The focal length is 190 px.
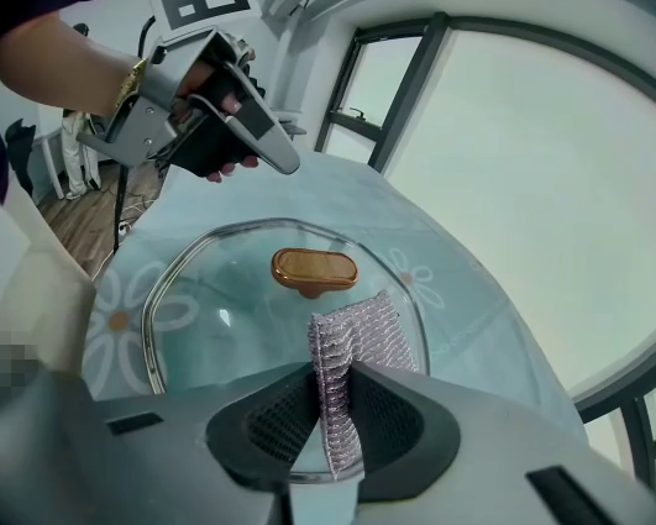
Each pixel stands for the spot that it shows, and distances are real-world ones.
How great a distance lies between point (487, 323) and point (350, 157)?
1.567 meters

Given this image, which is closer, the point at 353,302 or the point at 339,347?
the point at 339,347

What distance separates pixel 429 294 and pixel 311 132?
6.694ft

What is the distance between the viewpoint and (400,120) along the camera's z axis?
3.119 ft

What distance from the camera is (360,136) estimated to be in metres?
1.321

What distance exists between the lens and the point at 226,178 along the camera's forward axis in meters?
0.359

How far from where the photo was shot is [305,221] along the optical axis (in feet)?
1.061

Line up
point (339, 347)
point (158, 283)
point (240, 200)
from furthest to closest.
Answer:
point (240, 200) > point (158, 283) > point (339, 347)

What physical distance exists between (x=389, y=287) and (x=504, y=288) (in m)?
0.776

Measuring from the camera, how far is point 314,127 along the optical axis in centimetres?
169.6

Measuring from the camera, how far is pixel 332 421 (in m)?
0.092

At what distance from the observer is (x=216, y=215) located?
10.47 inches

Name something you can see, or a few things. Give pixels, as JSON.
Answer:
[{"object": "purple scrub cloth", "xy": [355, 334]}]

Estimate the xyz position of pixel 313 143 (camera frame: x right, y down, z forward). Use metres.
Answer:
(-0.163, -1.278, 1.822)

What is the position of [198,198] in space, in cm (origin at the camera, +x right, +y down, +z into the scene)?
(-22.8, -11.5, 28.3)

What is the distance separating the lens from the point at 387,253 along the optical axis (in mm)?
331

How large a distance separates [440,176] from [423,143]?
0.797 feet

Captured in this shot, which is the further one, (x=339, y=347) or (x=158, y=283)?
(x=158, y=283)
